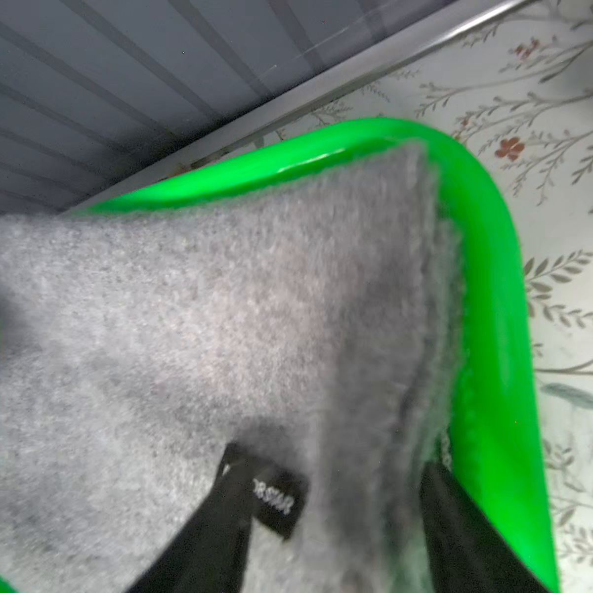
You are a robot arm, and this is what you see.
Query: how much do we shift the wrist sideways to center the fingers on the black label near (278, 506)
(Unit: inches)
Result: Left: 1 inch.
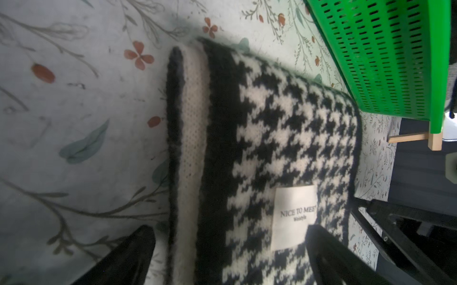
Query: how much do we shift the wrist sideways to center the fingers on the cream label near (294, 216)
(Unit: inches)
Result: Right: 2 inches.
